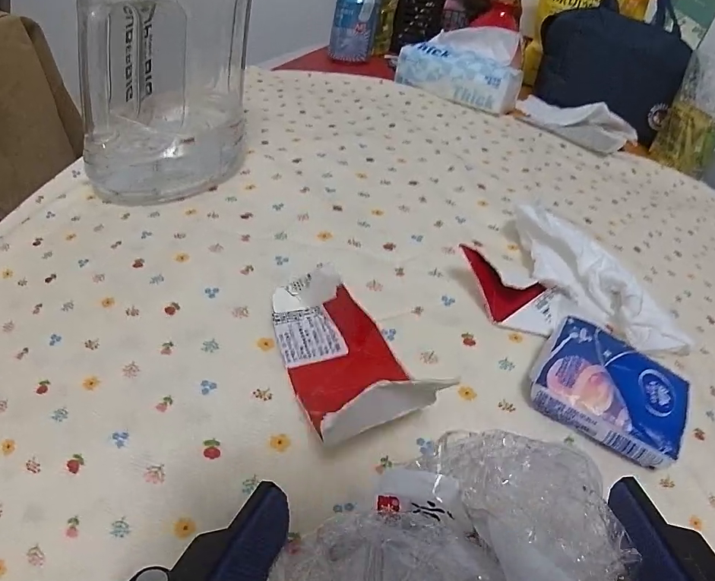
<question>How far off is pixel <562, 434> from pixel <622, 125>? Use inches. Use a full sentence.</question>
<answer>The vector from pixel <622, 125> to pixel <562, 434> has a length of 23 inches.</answer>
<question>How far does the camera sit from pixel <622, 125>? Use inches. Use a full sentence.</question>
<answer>Seen from the camera, pixel <622, 125> lies at a depth of 22 inches.</answer>
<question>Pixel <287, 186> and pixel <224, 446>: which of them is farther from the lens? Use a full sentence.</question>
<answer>Of pixel <287, 186> and pixel <224, 446>, the camera is farther from pixel <287, 186>.</answer>
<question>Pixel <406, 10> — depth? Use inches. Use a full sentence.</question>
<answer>The scene depth at pixel <406, 10> is 28 inches.</answer>
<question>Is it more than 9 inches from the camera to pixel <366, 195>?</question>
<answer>yes</answer>
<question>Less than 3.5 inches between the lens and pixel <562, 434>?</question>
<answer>no</answer>
